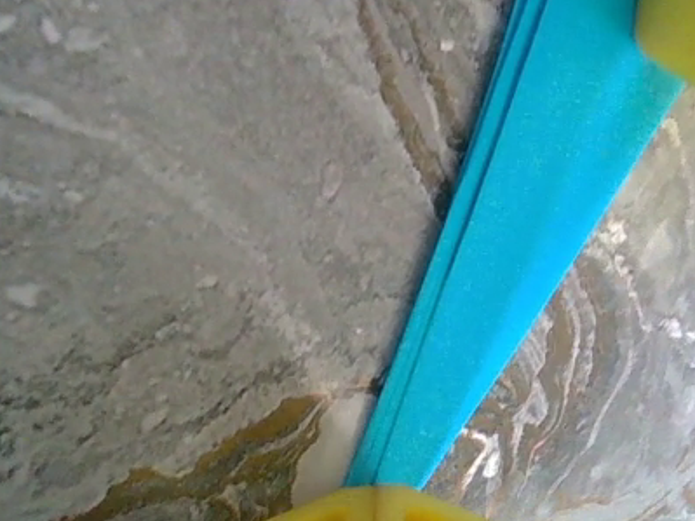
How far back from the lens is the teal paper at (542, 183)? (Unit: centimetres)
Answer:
9.6 cm.
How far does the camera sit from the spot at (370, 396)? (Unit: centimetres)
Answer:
Somewhere near 8.9 cm.
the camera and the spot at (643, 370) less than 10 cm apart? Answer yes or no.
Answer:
no
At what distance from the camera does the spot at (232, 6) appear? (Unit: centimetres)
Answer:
It's 6.5 cm away.
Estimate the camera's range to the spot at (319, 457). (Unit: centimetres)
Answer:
Somewhere near 8.6 cm.
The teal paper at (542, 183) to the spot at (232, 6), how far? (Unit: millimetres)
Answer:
51 mm or so.
